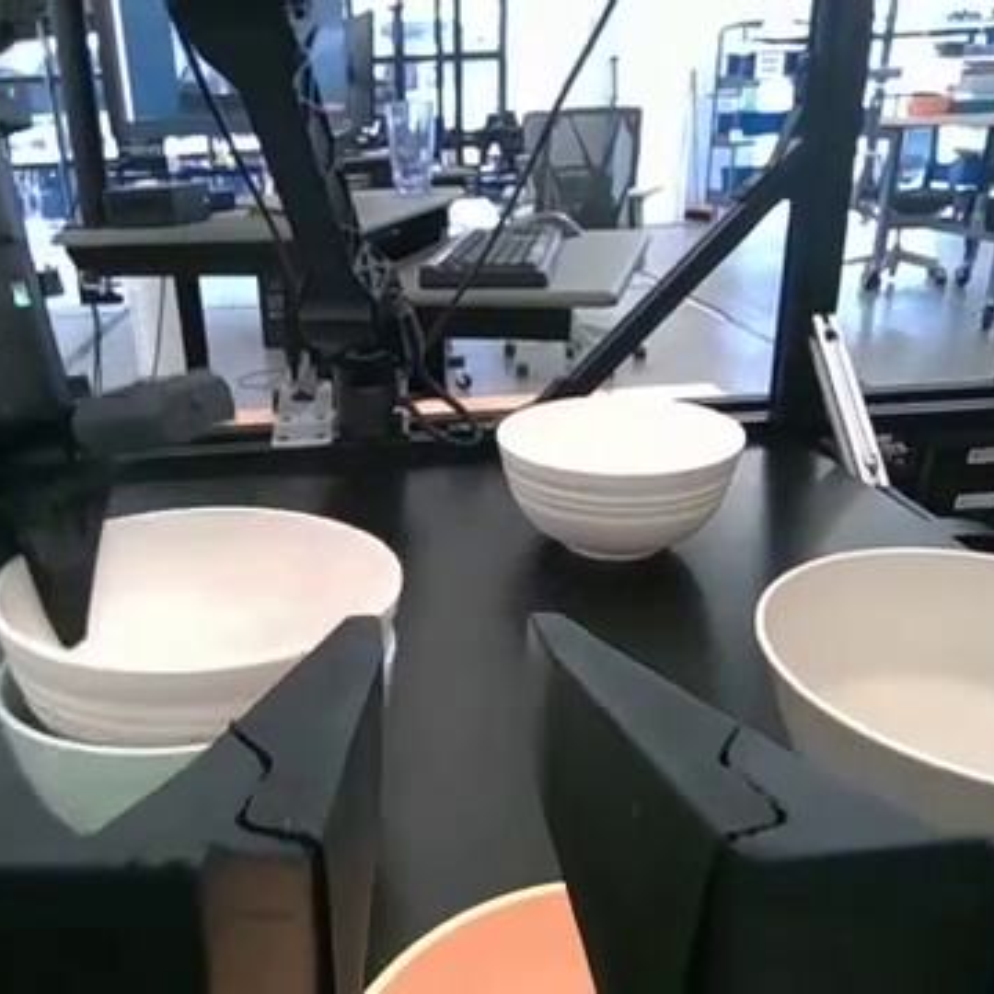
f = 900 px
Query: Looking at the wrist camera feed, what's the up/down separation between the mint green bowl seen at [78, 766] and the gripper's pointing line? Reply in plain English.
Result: 11.7 cm down in the wrist view.
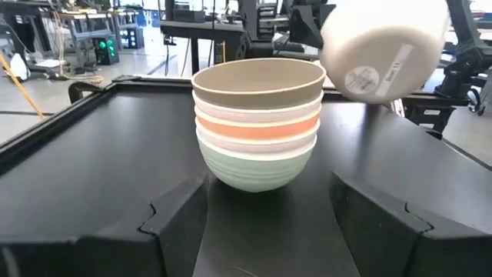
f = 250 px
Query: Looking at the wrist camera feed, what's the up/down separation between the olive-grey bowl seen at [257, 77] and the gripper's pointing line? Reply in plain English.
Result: 2.0 cm up in the wrist view.
